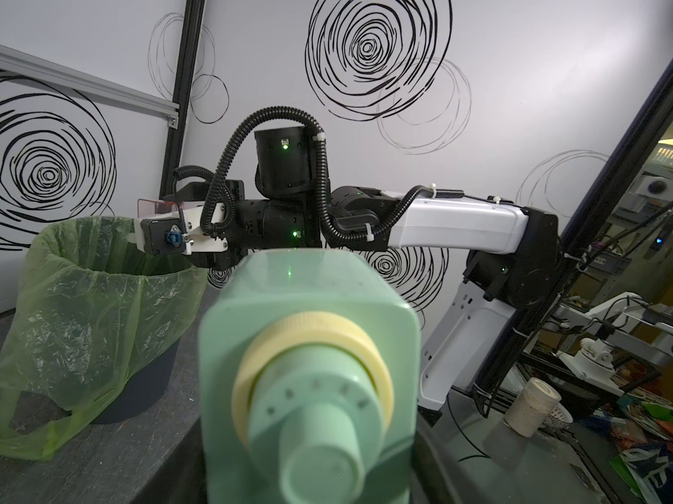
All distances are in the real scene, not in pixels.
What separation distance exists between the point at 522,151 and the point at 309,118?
1.911ft

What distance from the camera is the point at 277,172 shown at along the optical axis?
0.916 ft

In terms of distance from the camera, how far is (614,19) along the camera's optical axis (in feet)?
1.96

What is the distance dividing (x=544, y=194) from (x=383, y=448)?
2.536 ft

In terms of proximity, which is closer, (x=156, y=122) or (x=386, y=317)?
(x=386, y=317)

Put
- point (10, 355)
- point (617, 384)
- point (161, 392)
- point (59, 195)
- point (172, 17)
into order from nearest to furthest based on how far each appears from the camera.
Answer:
point (10, 355)
point (161, 392)
point (59, 195)
point (172, 17)
point (617, 384)

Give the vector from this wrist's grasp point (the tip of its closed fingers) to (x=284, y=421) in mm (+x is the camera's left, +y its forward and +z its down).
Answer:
(1, -38, -19)

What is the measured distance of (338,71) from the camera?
2.231ft

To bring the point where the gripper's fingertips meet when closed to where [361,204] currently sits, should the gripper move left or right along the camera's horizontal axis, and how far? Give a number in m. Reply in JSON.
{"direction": "right", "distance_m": 0.036}

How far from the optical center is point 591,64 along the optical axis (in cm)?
61.8

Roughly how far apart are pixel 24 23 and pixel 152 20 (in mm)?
269

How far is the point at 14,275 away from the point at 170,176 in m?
0.41

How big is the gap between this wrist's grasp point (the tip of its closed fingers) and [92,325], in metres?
0.33

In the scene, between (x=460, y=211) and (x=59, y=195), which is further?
(x=59, y=195)

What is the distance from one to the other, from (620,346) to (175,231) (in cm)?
89.9

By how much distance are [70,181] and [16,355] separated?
1.454 feet

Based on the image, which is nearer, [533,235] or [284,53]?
[533,235]

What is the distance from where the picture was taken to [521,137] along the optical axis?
66.1cm

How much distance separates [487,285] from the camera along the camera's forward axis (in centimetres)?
42.7

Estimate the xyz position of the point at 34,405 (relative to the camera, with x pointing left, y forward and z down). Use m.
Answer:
(0.440, 0.362, 0.210)

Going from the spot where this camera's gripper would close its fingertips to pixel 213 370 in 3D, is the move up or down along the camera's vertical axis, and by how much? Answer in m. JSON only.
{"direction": "up", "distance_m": 0.026}

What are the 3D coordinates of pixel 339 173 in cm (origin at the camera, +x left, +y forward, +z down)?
(-0.2, 73.1, -18.9)

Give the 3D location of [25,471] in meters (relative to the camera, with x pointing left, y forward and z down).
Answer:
(0.379, 0.300, 0.251)

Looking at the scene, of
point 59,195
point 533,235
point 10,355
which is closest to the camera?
point 10,355

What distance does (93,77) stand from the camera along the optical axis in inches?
19.27

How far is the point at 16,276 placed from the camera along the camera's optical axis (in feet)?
1.61

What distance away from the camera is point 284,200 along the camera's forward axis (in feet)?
1.00
